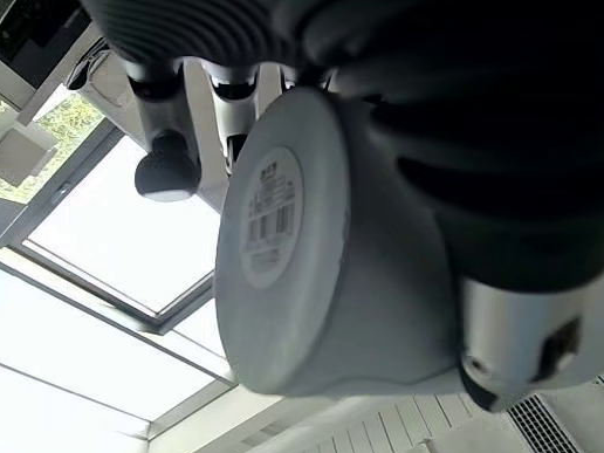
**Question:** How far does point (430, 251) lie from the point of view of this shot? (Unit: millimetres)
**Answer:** 70

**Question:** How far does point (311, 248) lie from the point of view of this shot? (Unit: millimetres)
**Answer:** 72

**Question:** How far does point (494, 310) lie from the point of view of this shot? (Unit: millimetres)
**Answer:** 67

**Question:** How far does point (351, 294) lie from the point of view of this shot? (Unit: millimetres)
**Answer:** 68

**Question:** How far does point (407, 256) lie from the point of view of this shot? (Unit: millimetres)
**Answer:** 69

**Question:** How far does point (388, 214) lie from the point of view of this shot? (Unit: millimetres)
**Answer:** 68

